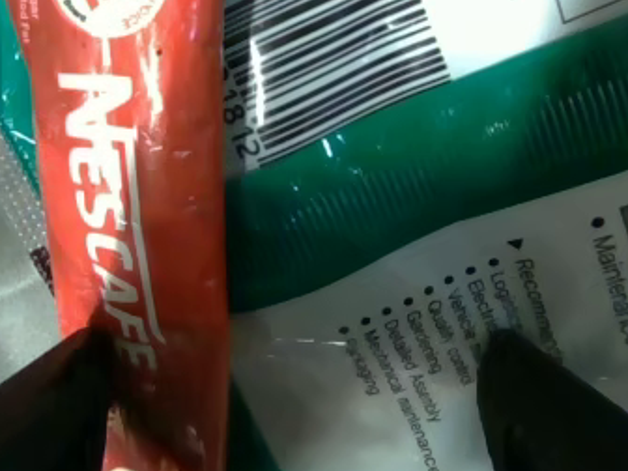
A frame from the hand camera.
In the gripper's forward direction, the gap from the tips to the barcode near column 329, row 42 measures 1.2 cm.
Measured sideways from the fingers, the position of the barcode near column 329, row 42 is 0.6 cm right.
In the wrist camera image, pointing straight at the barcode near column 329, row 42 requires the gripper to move up.
